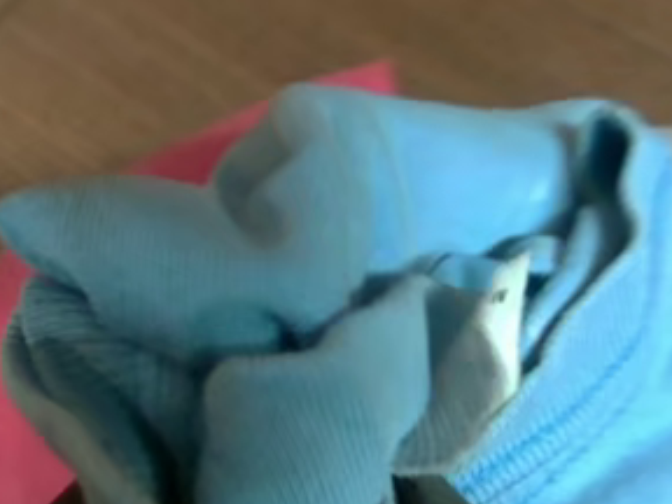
Is the separation between the point at column 435, row 94 and the camera under 80 centimetres? Answer: Yes.
Based on this photo, what's the distance between the point at column 297, row 47 and the point at column 652, row 38? Answer in cm. Answer: 16.0
Checking: how far is the point at column 362, row 5 from my camera right now? Answer in cm. Answer: 33.7
From where this photo was taken, how far away is the point at column 297, row 47? Answer in cm. Answer: 33.0
